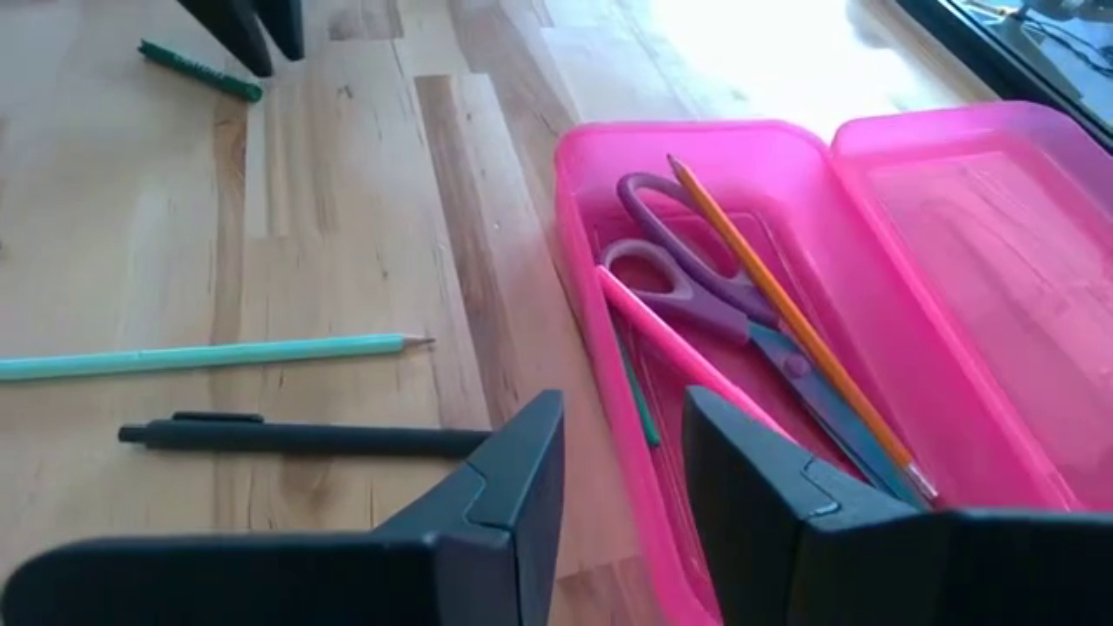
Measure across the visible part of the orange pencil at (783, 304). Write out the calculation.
Actual size ≈ 18.4 cm
Opposite edges: (668, 155), (932, 498)
Apparent size = √((932 − 668)² + (498 − 155)²) = 433 px
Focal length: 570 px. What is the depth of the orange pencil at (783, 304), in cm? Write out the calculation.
Depth = focal length × actual size ÷ apparent size = 570 × 18.4 ÷ 433 = 24.2 cm
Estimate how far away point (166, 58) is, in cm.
29.8
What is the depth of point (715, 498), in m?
0.083
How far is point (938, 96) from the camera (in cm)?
39.2
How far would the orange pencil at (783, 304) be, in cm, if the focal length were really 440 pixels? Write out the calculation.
Depth = focal length × actual size ÷ apparent size = 440 × 18.4 ÷ 433 = 18.7 cm
